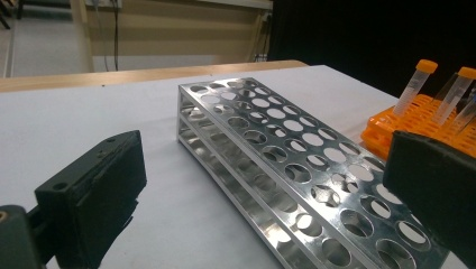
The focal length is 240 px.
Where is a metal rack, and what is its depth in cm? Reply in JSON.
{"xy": [298, 177], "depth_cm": 16.5}
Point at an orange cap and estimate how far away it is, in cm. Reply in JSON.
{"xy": [427, 66], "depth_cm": 31.4}
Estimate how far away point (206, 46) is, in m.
1.734
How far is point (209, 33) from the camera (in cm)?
168.6
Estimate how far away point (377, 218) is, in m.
0.147
